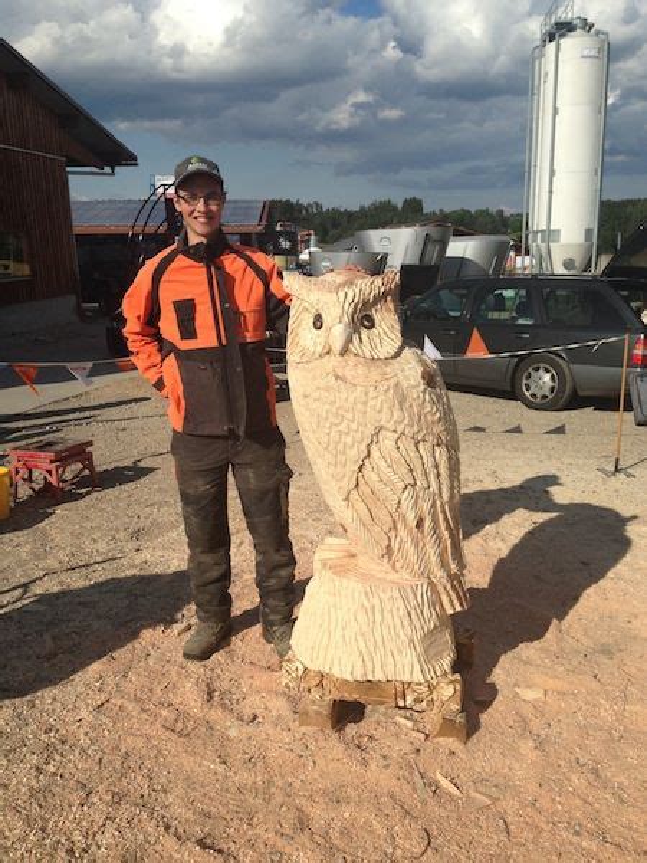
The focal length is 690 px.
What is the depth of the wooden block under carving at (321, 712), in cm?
247.5
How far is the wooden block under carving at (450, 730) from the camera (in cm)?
240.4
